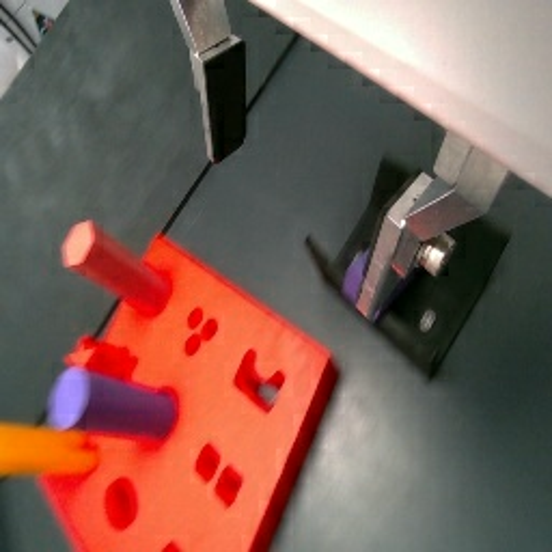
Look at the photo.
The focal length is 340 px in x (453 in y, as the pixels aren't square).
Could you estimate how far the purple bar near (78, 399) is from the camera? Answer in a sentence.
The camera is 0.229 m from the purple bar near (78, 399).
what length is the purple bar near (78, 399)
Answer in a sentence.
I make the purple bar near (78, 399) about 0.102 m.
